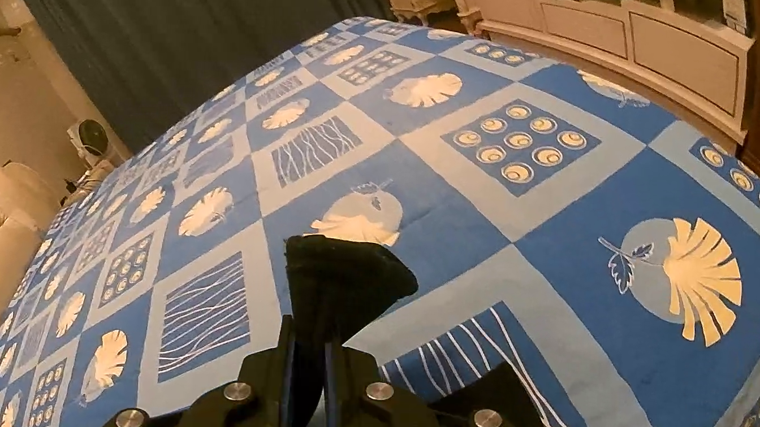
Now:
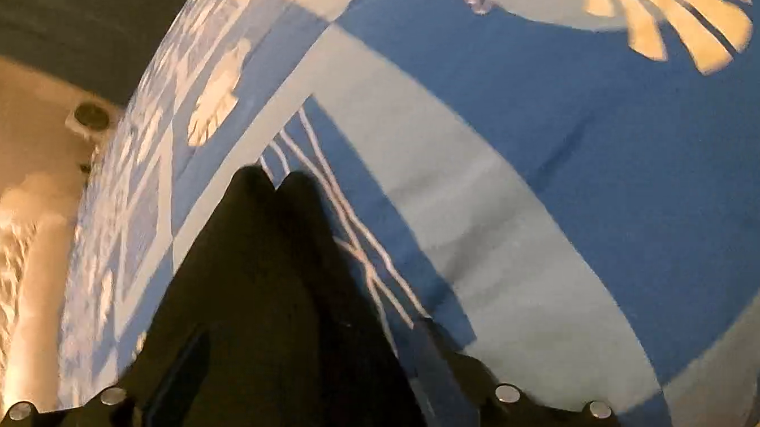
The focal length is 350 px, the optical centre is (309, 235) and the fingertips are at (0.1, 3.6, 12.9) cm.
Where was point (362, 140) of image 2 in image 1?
[547, 351]
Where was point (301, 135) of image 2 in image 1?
[495, 331]
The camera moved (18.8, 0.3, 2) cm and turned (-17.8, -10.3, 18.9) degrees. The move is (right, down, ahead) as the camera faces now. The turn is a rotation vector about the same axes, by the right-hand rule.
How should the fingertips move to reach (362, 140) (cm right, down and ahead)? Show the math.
Match in image 1: (547, 351)
Lens distortion: too large to triangulate
Estimated depth ≈ 14.8 cm
Right of the camera ≈ 2.3 cm
Down from the camera ≈ -4.2 cm
From the fingertips = (right, down, depth) - fingertips = (2.3, -4.2, 14.8) - (0.1, 3.6, 12.9) = (2.2, -7.8, 1.9) cm
If I closed now, would that point be between the fingertips? no
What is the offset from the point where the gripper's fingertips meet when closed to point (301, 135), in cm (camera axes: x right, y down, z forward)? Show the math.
Match in image 1: (495, 331)
Lens distortion: too large to triangulate
Estimated depth ≈ 18.5 cm
Right of the camera ≈ -0.4 cm
Down from the camera ≈ -5.5 cm
From the fingertips = (right, down, depth) - fingertips = (-0.4, -5.5, 18.5) - (0.1, 3.6, 12.9) = (-0.5, -9.1, 5.6) cm
If I closed now, would that point be between the fingertips? no
